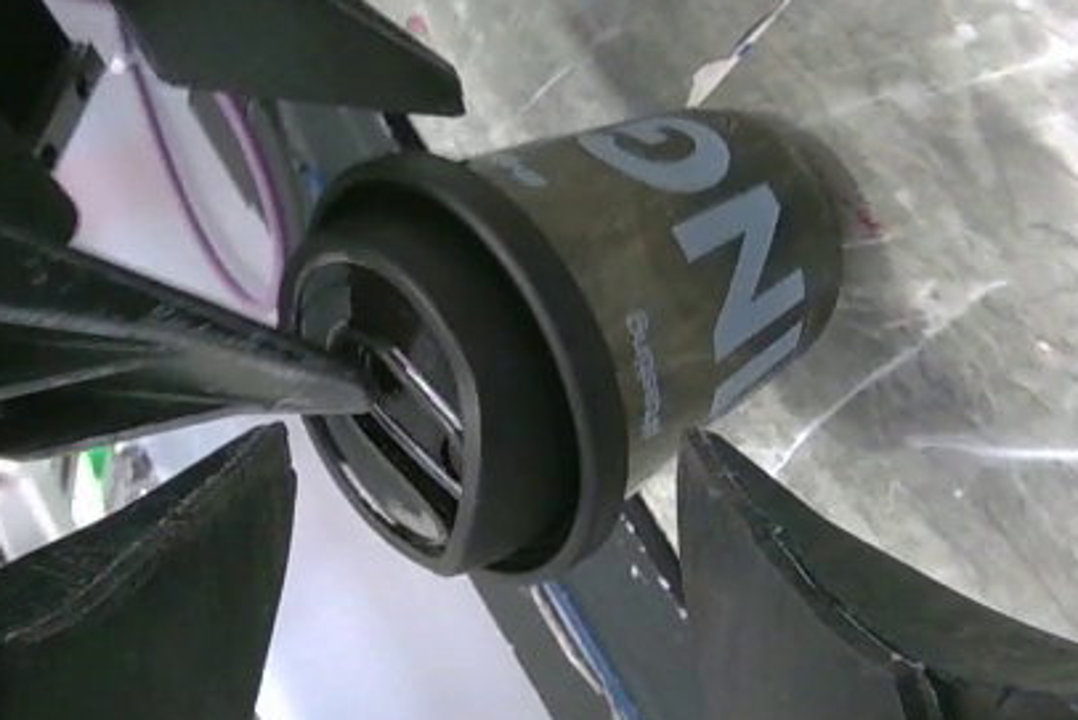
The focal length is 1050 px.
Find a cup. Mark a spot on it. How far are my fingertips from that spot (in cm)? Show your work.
Where the fingertips would meet: at (478, 453), depth ≈ 14.9 cm
Cup: at (553, 304), depth ≈ 17.1 cm
Ahead = object depth − fingertip depth = 17.1 − 14.9 = 2.2 cm
Right of the fingertips ≈ 1.1 cm
Down from the fingertips ≈ -2.2 cm
Distance = √(ahead² + right² + down²) = √(2.2² + 1.1² + (-2.2)²) = 3.3 cm
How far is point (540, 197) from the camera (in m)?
0.18
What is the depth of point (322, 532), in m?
0.56
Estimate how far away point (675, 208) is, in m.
0.20
